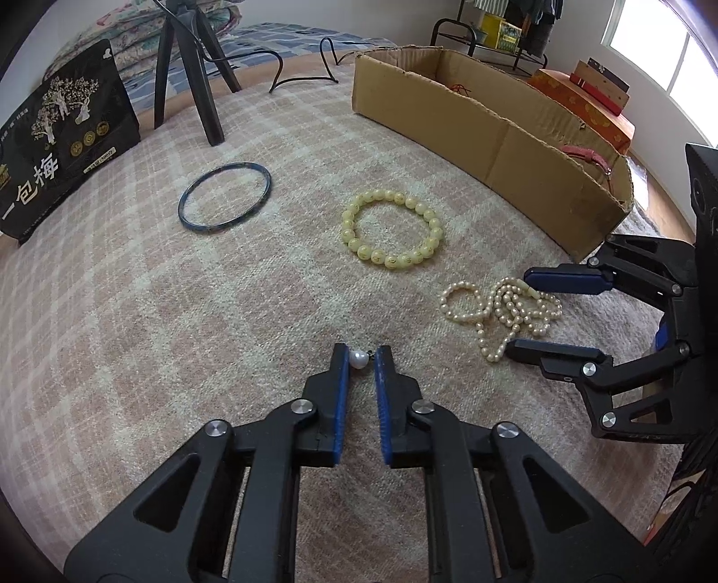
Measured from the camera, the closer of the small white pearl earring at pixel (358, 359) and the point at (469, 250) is the small white pearl earring at pixel (358, 359).
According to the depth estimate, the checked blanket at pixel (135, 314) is 12.0 centimetres from the camera.
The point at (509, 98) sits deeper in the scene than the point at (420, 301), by 10.2 centimetres.
